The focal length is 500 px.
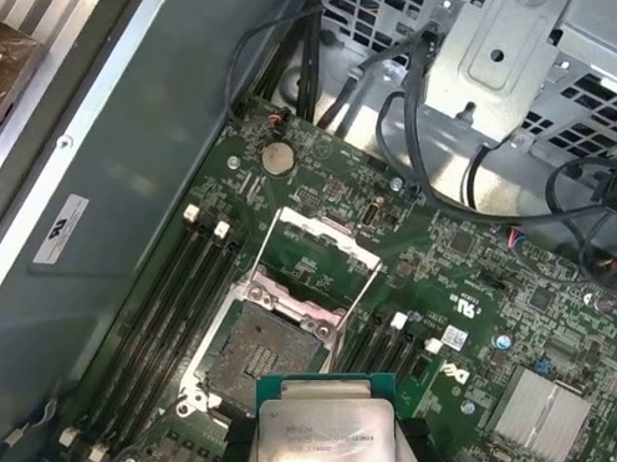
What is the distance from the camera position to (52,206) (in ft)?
0.581

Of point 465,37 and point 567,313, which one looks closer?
point 465,37

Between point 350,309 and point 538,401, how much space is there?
0.392 feet

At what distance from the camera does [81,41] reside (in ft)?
0.515

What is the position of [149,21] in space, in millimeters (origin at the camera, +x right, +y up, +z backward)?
(-51, 67, -159)

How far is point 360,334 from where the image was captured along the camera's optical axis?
295mm

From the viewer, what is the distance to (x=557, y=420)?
11.04 inches

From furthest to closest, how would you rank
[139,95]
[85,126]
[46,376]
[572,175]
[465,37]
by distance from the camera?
1. [572,175]
2. [46,376]
3. [465,37]
4. [139,95]
5. [85,126]

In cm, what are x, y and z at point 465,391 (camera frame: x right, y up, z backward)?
(9.4, -9.6, -29.2)

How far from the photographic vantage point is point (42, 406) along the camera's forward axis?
26.8 centimetres

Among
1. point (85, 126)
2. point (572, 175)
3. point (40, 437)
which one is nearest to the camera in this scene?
point (85, 126)

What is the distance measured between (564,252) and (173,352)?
24.9cm

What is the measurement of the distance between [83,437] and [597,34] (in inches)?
13.32

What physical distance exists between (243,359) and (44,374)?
0.107 m

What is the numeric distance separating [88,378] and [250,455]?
7.85 inches

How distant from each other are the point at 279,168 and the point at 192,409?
0.504 feet

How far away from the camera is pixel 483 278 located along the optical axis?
0.299 meters

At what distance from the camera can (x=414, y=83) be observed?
0.238 metres

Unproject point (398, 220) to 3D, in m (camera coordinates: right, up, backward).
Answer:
(0.055, 0.006, -0.303)

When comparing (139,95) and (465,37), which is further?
(465,37)

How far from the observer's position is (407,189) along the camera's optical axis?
0.303m

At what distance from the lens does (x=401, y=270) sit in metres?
0.298

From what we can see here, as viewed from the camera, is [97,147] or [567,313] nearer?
[97,147]
